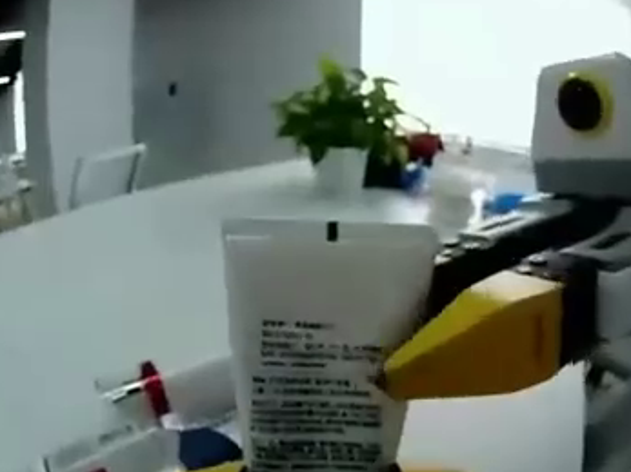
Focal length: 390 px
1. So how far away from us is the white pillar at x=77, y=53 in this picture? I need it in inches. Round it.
80 in
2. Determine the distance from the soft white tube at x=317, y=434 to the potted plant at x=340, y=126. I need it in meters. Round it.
0.91 m
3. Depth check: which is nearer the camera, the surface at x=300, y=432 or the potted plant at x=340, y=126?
The surface at x=300, y=432
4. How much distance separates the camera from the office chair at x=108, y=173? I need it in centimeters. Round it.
113 cm
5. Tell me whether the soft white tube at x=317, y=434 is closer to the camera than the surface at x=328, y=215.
Yes
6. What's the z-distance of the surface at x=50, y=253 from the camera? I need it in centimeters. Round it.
60 cm
